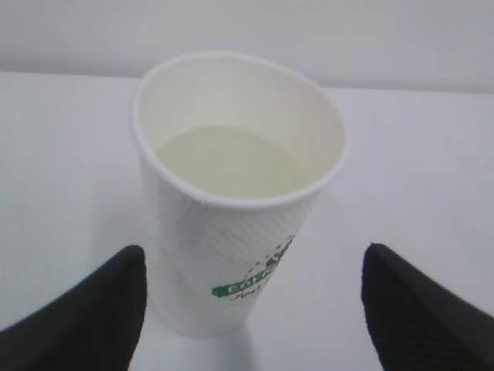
the cup @ (232, 209) from fingertips, gripper axes (cm) = 0.6 left, 2.7 up and 0.9 back
